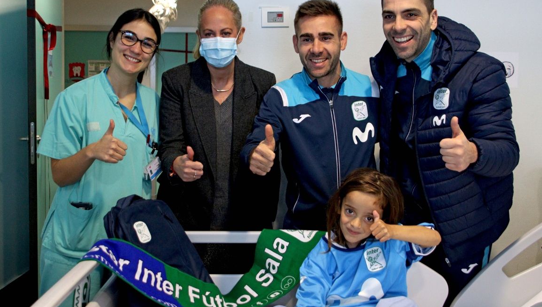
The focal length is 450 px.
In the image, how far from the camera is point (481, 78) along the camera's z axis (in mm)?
1838

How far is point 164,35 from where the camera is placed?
6.62 metres

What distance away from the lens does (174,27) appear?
6444mm

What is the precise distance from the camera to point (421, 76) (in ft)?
6.55

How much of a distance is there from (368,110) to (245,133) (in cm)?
60

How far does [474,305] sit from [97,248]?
64.1 inches

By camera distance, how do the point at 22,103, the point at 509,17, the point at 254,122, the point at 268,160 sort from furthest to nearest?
the point at 22,103
the point at 509,17
the point at 254,122
the point at 268,160

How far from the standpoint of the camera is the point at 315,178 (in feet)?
6.67

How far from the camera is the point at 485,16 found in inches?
108

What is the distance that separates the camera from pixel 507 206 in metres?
1.99

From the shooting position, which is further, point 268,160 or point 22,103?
point 22,103

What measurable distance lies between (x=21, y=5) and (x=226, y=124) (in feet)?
8.72

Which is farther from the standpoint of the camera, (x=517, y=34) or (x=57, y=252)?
(x=517, y=34)

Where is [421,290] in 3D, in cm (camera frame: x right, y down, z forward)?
(66, 60, 195)

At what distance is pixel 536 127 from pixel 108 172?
2.53m

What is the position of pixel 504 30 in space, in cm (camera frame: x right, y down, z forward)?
(144, -76, 274)

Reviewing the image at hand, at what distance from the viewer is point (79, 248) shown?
198cm

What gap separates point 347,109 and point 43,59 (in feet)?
8.82

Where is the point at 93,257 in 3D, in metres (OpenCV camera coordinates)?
(-0.61, 0.36, 1.53)

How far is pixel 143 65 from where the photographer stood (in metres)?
2.12

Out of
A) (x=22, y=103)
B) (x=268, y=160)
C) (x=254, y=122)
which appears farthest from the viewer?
(x=22, y=103)

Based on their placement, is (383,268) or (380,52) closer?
(383,268)

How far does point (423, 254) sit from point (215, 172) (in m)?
1.02
